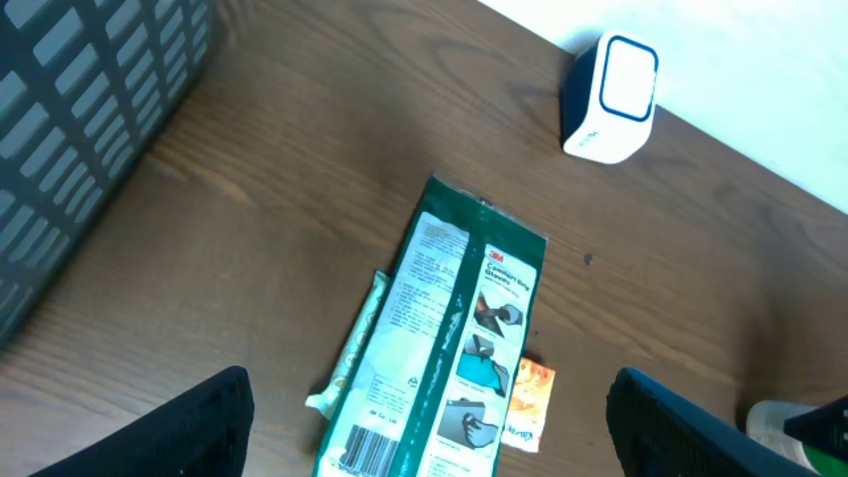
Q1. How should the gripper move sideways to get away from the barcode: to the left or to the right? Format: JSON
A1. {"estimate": "right"}

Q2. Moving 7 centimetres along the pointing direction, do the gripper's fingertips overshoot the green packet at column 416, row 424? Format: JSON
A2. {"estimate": false}

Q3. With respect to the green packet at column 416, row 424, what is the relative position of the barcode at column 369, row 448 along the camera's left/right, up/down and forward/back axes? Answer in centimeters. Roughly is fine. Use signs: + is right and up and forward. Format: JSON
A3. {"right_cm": -3, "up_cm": -1, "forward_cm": -2}

